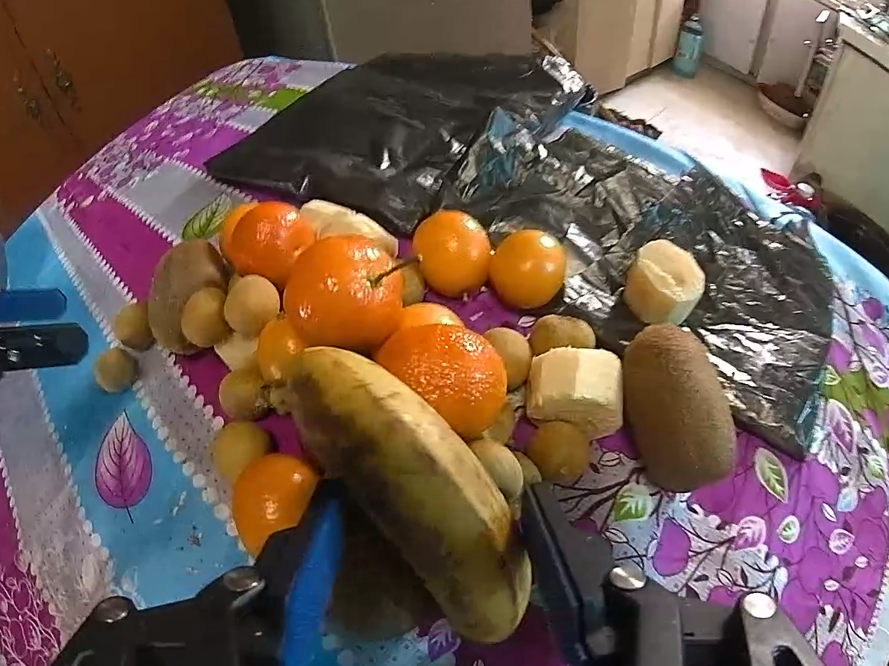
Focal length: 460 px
With y pointing up, when moving the mouse from the banana @ 425,490 to the orange @ 454,368, is the vertical offset positive or negative?
Answer:
Positive.
Shifting my gaze from the banana @ 425,490 to the kiwi @ 674,399 in this shot, do my eyes move right or left?
Answer:
Right.
Sweeping your gaze down the frame from its upper edge, which would you notice first, the banana @ 425,490 or the orange @ 454,368?
Answer:
The orange.
Suppose wrapping paper unrolled sideways across the frame reached the kiwi @ 674,399 first and the banana @ 425,490 second. Which edge, left or right, did it start at?
Answer:
Right.
